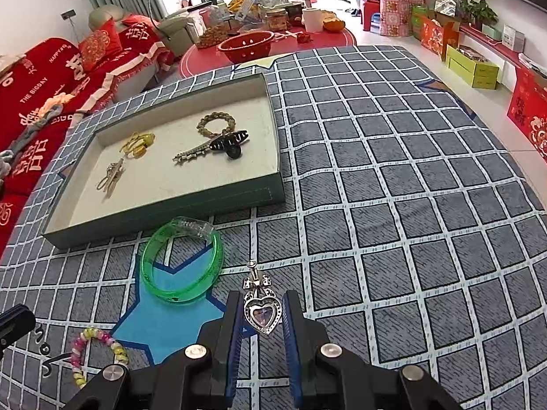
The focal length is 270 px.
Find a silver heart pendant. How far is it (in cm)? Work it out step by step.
Location: (263, 314)
Endpoints: (261, 271), (263, 334)
Apparent size = sqrt((263 - 261)**2 + (334 - 271)**2) = 63 px
Real size ~ 3.2 cm
Depth = focal length * real size / apparent size = 270 * 3.2 / 63 = 13.7 cm
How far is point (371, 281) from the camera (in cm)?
17.8
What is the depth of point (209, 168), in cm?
28.0
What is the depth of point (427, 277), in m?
0.168
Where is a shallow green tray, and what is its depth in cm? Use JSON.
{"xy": [162, 212], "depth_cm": 23.3}
